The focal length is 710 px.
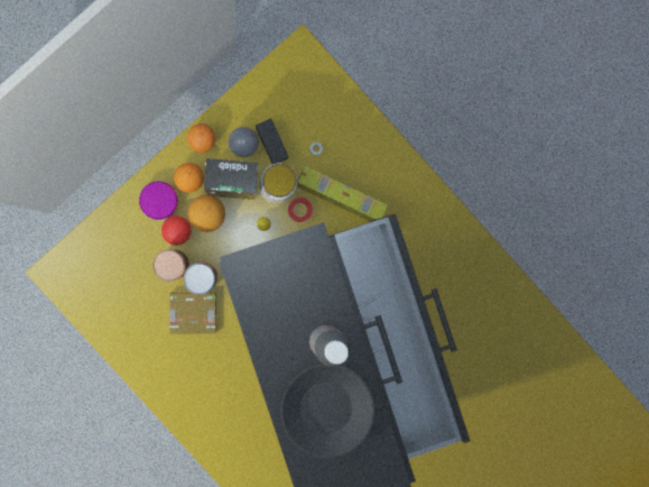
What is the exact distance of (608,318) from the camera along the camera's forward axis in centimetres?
255.1

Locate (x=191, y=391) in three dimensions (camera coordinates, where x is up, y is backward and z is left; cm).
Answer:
(-32.7, -155.2, 29.6)

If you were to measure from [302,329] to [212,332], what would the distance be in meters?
0.48

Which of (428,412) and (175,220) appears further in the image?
(175,220)

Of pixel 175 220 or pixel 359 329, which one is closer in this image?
pixel 359 329

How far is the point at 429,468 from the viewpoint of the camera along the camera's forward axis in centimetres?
161.1

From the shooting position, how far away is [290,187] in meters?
1.43

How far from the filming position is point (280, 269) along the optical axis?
1.11 m

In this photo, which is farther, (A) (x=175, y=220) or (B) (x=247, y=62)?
(B) (x=247, y=62)

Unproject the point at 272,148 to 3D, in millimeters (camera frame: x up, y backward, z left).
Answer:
(206, -1538, 112)

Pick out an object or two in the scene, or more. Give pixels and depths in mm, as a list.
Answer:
- box [193, 313]: 1533 mm
- jar [278, 183]: 1428 mm
- bottle [330, 345]: 976 mm

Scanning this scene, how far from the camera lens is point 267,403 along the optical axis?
1.10 meters

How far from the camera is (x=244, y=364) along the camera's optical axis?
156.6 cm

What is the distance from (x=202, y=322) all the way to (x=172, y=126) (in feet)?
3.46

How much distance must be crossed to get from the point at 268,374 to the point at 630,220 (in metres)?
1.88

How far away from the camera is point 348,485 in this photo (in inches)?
43.84

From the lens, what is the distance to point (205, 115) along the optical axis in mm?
1564

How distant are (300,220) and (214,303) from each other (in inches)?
10.36
